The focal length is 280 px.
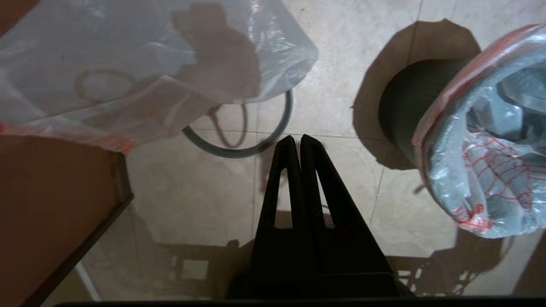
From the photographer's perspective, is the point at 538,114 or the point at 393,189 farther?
the point at 393,189

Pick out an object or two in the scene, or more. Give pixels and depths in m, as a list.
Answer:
- bin (401, 119): 0.504 m

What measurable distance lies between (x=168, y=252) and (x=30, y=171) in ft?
1.469

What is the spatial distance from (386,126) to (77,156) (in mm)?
604

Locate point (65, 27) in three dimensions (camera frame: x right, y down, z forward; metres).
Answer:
(-0.236, -0.149, 0.315)

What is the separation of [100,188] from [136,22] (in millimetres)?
346

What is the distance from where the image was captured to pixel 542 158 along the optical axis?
0.407m

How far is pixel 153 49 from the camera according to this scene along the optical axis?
41.1 cm

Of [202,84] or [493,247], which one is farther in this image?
[493,247]

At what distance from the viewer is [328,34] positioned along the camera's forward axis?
56.3 cm

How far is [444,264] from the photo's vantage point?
2.654ft

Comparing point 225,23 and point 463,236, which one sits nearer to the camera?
point 225,23

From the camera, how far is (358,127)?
25.31 inches

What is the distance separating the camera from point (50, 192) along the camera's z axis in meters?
0.423

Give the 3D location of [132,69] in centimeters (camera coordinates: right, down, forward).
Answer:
(-20.0, -12.5, 39.5)

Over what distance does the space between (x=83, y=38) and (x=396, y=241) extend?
0.817m

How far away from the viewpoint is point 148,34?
40.1 centimetres

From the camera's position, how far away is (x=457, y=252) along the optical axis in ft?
2.611
